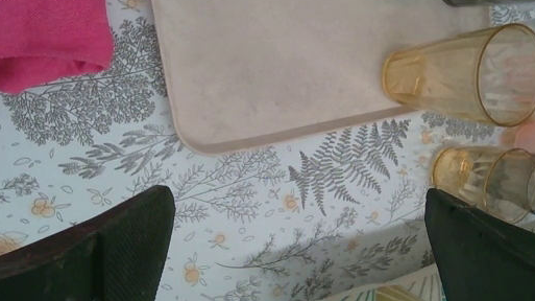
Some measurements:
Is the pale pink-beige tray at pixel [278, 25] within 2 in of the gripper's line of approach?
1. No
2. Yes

1

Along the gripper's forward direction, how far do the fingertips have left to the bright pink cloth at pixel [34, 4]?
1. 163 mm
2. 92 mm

1

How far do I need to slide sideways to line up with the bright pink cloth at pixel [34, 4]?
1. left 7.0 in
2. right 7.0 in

1

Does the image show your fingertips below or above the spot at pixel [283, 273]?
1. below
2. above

2

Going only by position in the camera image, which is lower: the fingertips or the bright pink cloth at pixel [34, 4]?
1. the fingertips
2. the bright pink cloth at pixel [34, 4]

1

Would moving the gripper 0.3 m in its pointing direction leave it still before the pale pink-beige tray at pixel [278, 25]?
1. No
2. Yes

1

